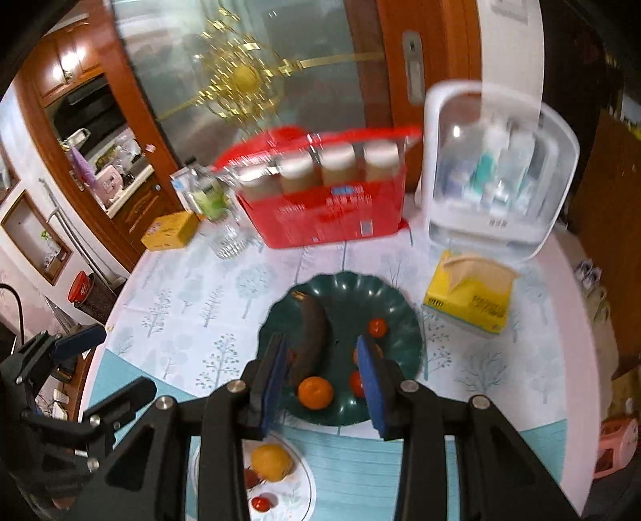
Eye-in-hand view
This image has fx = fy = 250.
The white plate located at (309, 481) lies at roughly 0.24 m from the camera.
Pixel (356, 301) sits 0.39 m from the camera.
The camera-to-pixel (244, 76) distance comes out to 0.38 m.
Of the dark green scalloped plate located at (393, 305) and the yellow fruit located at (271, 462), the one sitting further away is the dark green scalloped plate.
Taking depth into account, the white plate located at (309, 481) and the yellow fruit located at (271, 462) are 0.07 m apart.
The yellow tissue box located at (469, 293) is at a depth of 0.30 m.
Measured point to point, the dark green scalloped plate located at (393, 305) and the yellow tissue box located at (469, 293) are 0.12 m apart.
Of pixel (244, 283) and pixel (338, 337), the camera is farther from pixel (244, 283).
